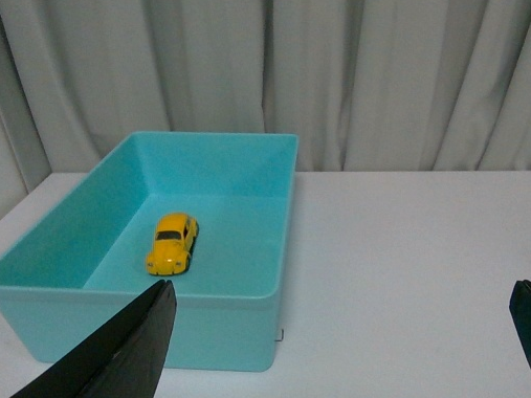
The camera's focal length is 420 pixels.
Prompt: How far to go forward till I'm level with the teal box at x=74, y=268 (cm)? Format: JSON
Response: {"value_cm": 26.2}

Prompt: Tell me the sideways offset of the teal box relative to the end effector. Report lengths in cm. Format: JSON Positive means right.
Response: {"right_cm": -24.4}

